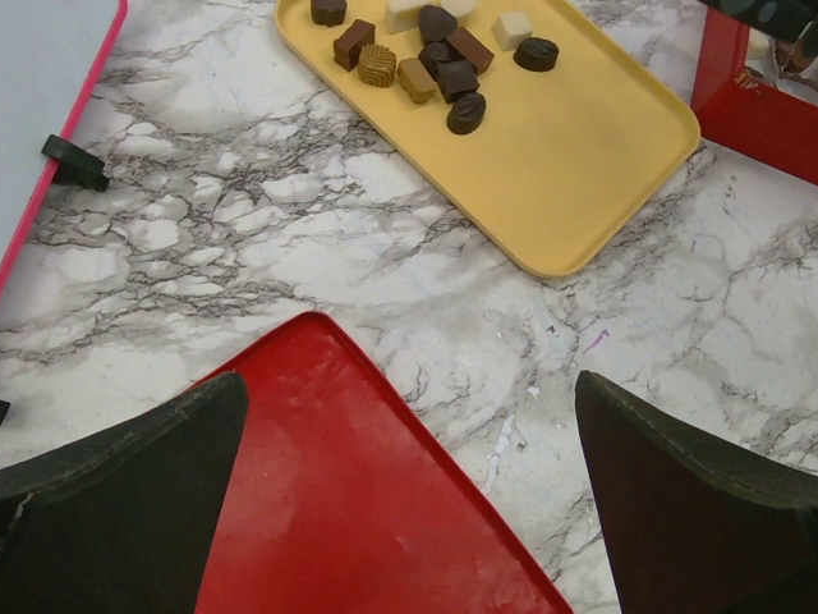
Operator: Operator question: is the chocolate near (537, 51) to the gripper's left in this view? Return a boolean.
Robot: false
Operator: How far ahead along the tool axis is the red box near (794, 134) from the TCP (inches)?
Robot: 12.2in or so.
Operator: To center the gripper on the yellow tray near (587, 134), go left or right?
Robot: Should be right.
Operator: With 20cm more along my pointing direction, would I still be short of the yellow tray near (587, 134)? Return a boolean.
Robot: true
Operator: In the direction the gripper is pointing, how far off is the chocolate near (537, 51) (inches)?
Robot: 14.3in from the fingertips.
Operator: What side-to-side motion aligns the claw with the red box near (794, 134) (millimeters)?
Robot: 297mm to the right, roughly.
